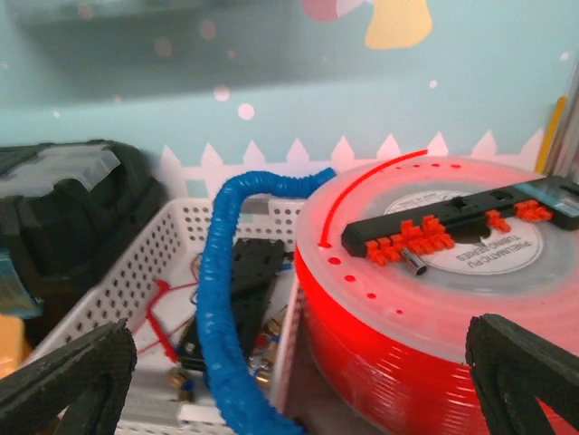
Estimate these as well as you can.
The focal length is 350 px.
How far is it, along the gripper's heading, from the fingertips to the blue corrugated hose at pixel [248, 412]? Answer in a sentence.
Moving straight along its axis, the tool tip reaches the level of the blue corrugated hose at pixel [248, 412] after 6.3 cm.
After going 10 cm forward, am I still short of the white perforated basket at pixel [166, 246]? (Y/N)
Y
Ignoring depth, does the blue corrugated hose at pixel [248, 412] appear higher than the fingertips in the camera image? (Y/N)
N.
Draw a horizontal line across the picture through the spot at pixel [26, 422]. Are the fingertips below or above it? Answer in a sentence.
In the picture, the fingertips are above the spot at pixel [26, 422].
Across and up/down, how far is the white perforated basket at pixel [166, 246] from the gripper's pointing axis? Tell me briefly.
It's 17.2 cm to the left and 18.0 cm down.
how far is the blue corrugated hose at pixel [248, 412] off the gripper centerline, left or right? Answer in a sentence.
In the left-right direction, the blue corrugated hose at pixel [248, 412] is displaced from the claw by 2.5 cm to the left.
